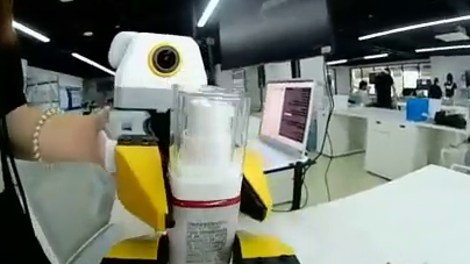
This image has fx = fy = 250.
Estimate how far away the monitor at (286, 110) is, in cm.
85.4
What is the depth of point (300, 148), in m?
0.70
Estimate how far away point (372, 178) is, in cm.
240.2
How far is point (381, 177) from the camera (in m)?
2.36
